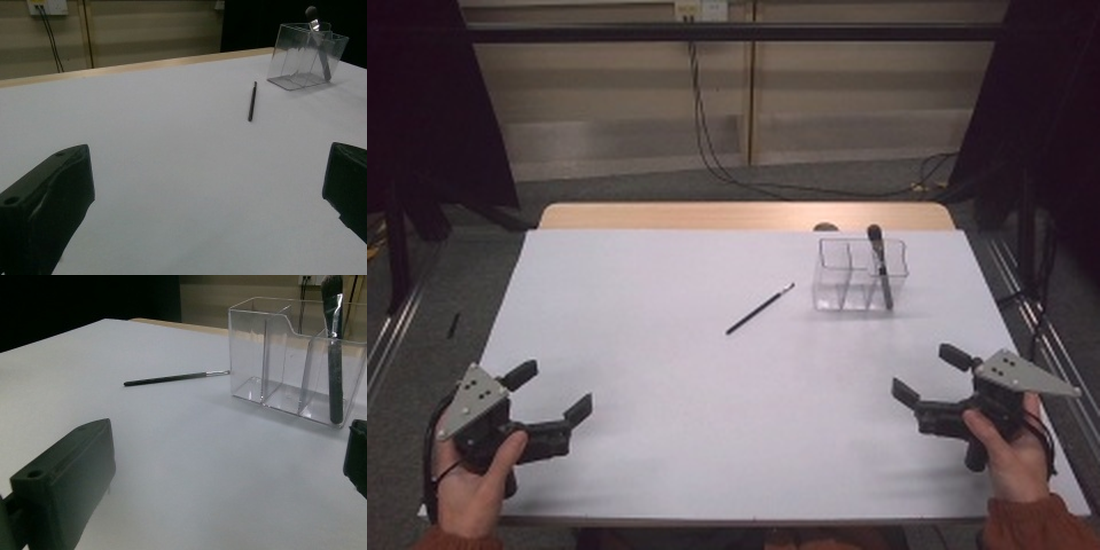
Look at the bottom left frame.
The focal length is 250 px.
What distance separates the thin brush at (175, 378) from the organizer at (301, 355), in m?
0.177 meters
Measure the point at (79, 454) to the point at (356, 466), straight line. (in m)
0.087 meters
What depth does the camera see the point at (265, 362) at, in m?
0.241 meters
